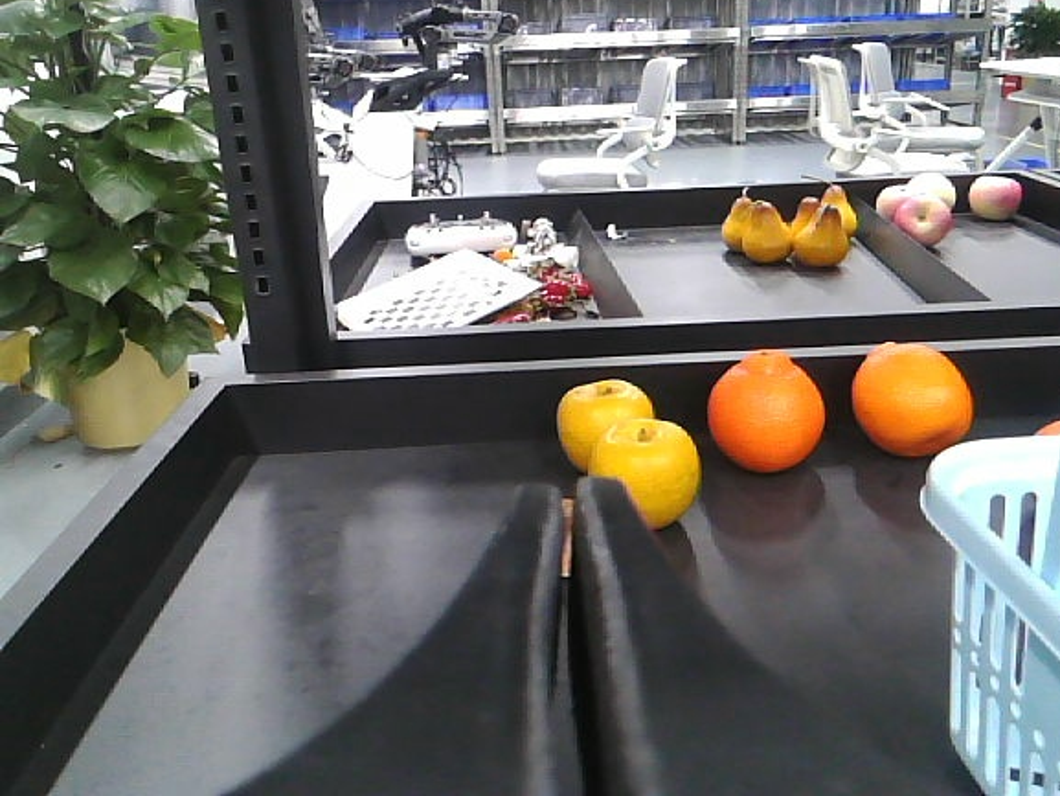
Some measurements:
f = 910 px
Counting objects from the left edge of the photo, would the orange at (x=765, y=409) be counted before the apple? yes
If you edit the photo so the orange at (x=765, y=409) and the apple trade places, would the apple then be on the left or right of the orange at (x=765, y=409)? left
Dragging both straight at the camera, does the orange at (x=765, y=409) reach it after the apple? no
